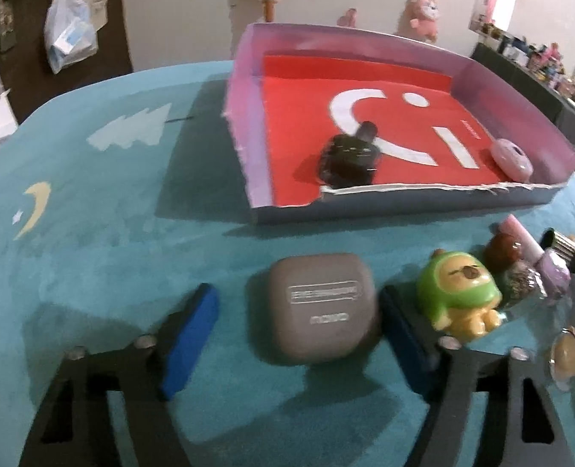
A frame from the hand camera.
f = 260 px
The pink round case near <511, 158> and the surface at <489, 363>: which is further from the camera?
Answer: the pink round case near <511, 158>
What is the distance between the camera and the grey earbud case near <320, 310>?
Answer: 10.0 cm
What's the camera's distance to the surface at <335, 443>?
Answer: 8.4 cm
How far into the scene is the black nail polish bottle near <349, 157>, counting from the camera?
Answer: 14.7 cm
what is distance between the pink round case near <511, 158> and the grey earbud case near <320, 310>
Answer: 23.5 cm
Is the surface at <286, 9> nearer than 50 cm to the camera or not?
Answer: no
